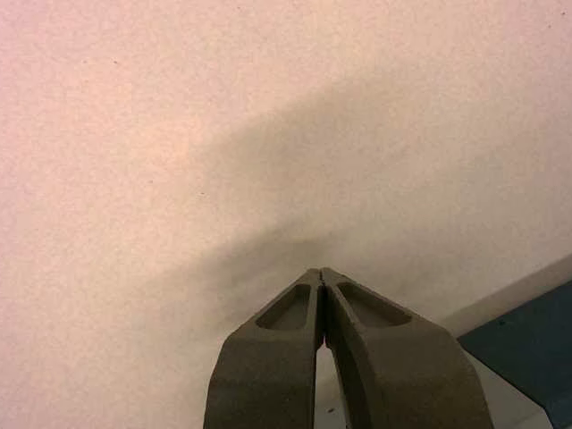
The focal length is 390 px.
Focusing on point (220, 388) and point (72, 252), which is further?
point (72, 252)

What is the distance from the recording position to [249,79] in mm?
227

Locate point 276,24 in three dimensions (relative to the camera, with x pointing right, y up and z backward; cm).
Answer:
(-0.5, 11.2, -22.7)

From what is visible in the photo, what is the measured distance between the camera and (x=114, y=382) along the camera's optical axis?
0.223 metres

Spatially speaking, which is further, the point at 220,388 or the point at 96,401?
the point at 96,401

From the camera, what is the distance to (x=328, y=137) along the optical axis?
0.742 ft

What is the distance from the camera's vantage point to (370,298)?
10.6 centimetres

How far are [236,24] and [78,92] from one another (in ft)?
0.329

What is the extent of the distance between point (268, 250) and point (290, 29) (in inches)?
5.14

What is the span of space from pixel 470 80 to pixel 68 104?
0.775ft

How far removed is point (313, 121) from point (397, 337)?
165mm

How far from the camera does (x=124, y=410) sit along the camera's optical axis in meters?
0.223

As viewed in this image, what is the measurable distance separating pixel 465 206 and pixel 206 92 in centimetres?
16.6

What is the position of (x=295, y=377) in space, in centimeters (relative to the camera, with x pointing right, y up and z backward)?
(0.2, -3.0, -7.1)

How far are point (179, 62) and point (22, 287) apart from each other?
6.26 inches

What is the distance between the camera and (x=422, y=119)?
22.6 cm

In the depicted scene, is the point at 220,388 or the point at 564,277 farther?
the point at 564,277

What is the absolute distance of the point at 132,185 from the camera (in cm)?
22.6

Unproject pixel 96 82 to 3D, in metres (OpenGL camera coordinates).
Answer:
(-0.110, 0.077, -0.227)

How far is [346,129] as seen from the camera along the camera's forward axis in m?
0.226

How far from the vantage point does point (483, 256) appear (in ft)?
0.732
